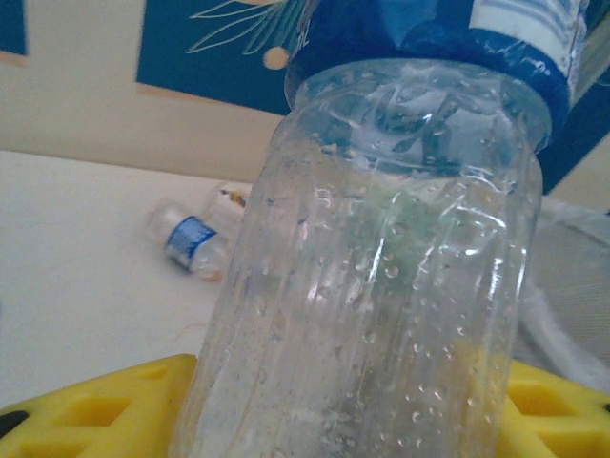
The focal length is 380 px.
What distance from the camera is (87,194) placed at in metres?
0.511

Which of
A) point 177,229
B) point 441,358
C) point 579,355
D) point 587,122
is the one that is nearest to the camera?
point 441,358

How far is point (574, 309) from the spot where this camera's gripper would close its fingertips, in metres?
0.377

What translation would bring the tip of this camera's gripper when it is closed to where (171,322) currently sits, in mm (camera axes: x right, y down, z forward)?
(-153, 70, 327)

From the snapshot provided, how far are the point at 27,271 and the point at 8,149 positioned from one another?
0.245 m

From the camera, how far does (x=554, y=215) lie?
31.2 cm

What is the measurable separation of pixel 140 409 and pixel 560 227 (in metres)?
0.366

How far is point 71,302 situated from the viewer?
1.284 ft

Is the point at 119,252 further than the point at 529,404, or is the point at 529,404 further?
the point at 119,252

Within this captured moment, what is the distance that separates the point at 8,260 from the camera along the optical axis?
0.398 metres

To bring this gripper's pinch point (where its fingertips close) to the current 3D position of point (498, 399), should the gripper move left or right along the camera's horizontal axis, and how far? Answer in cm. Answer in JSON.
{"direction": "right", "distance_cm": 2.8}

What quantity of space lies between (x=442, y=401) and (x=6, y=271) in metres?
0.473

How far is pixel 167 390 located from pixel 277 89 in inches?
23.26

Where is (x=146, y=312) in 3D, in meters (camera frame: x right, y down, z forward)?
(-0.178, 0.094, 0.417)

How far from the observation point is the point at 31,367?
13.16 inches

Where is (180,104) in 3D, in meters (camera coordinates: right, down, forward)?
(-0.191, -0.189, 0.569)

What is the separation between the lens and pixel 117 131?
56.7 centimetres

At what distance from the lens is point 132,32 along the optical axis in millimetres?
483

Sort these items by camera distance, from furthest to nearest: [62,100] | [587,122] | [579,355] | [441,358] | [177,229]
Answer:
[587,122] → [62,100] → [177,229] → [579,355] → [441,358]

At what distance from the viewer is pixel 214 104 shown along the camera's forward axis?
1.928ft

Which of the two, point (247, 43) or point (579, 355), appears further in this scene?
point (247, 43)

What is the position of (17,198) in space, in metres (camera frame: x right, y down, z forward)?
(-0.358, -0.037, 0.461)

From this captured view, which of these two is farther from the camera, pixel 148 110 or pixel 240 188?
pixel 240 188

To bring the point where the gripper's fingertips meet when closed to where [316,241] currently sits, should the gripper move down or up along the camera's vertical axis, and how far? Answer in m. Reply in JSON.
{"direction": "up", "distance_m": 0.033}

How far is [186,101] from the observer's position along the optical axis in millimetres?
570

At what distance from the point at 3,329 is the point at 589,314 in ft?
1.827

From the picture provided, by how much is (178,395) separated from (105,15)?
539mm
